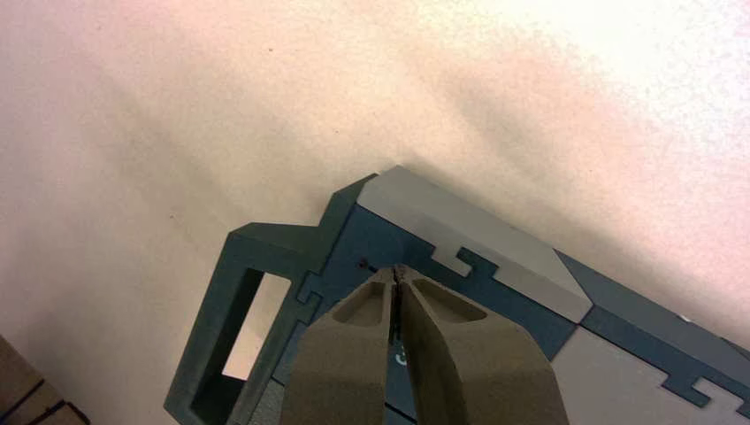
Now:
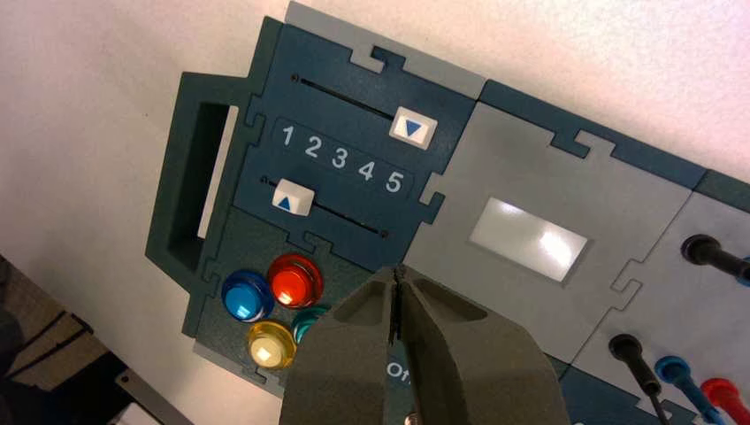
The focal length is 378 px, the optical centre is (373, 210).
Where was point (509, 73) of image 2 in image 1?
[583, 228]
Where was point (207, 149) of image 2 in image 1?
[244, 302]
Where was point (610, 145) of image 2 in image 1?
[737, 400]
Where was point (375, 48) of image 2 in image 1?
[462, 249]
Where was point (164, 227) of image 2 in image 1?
[187, 385]
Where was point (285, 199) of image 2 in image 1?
hidden
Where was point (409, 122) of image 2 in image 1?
hidden
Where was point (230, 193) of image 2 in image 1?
[270, 367]
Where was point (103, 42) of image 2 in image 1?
[130, 131]
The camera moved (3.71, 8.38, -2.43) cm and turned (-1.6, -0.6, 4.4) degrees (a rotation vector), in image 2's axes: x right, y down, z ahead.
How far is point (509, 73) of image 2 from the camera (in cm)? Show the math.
Same point in image 1: (583, 228)
Lens distortion: small
Corrected for the turn = (583, 228) rotated by (1.6, 0.6, -4.4) degrees = (588, 201)
Parallax in y = 201 - 73 = 128 px
Pixels from centre = 201 - 210 = -9 px
Depth = (focal length · move down - pixels from centre · move ahead) / parallax = (378 · 8.38 - (-9) · (-2.43)) / 128 = (3167.64 - 21.87) / 128 = 3145.77 / 128 = 24.6 cm
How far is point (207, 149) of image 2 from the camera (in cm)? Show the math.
Same point in image 1: (244, 302)
Lens distortion: small
Corrected for the turn = (244, 302) rotated by (1.6, 0.6, -4.4) degrees = (256, 300)
Parallax in y = 300 - 149 = 151 px
Pixels from centre = 300 - 210 = 90 px
Depth = (focal length · move down - pixels from centre · move ahead) / parallax = (378 · 8.38 - 90 · (-2.43)) / 151 = (3167.64 - (-218.7)) / 151 = 3386.34 / 151 = 22.4 cm
